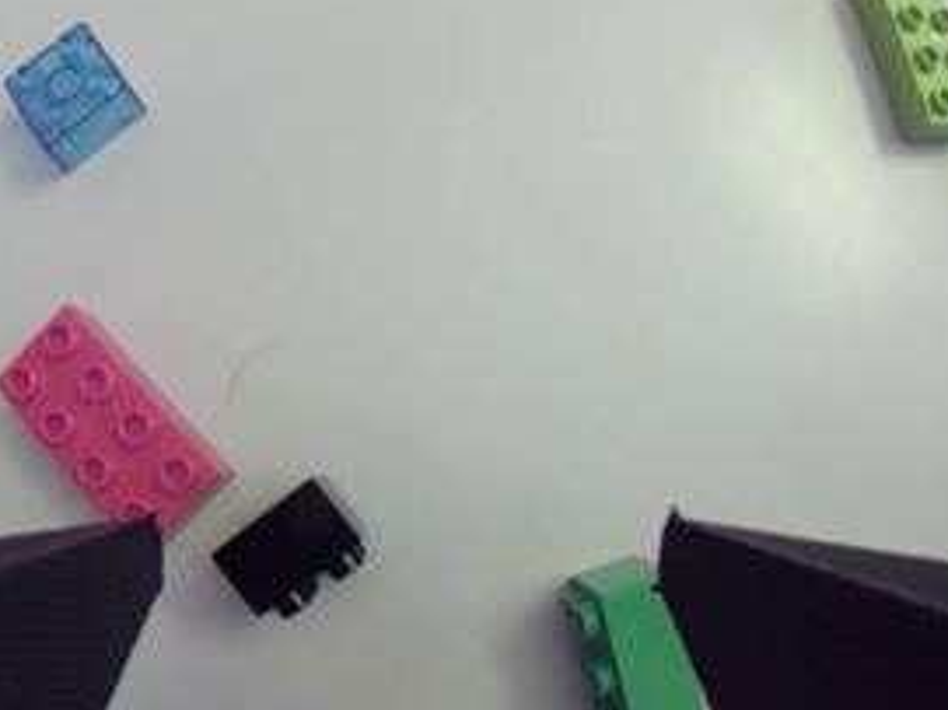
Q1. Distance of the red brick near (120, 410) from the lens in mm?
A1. 193

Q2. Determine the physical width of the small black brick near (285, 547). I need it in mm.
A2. 21

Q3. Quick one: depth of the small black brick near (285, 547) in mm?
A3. 177

